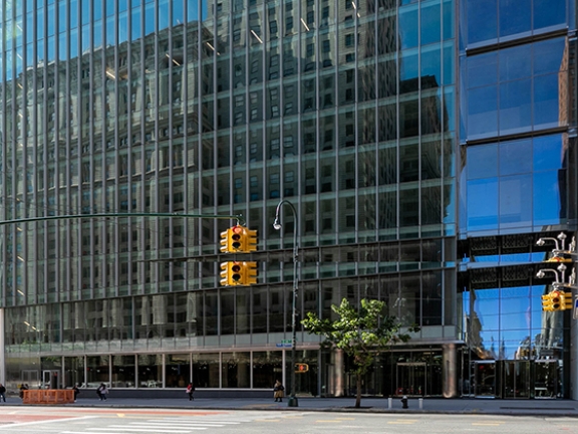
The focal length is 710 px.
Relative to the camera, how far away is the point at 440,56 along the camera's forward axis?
46.5 m

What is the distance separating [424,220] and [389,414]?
16.4 metres

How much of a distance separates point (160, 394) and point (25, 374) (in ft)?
53.3

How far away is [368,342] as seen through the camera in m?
36.3

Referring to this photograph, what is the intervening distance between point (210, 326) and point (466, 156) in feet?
74.8

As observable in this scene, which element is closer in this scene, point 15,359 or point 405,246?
point 405,246

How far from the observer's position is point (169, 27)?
189ft

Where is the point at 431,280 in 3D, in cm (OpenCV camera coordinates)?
(928, 413, 4588)

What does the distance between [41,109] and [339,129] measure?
30109 millimetres

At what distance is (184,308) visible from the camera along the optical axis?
55.3 metres

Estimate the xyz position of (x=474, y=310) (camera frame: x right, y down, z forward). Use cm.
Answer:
(1215, 616, 4632)

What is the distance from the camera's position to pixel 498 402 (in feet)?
137

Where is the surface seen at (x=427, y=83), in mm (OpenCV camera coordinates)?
(9202, -8803, 46819)

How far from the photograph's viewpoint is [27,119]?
6594cm

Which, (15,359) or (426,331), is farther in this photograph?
(15,359)

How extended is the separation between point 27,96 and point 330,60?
31.1 meters

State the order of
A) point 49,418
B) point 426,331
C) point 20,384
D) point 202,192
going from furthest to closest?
1. point 20,384
2. point 202,192
3. point 426,331
4. point 49,418

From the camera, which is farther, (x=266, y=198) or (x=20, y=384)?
(x=20, y=384)

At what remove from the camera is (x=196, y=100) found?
55953mm

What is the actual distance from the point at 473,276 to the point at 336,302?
932cm

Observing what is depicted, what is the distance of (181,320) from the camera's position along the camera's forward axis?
55.4 metres

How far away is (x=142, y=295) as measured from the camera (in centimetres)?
5732

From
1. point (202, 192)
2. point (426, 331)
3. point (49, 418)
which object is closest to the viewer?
point (49, 418)
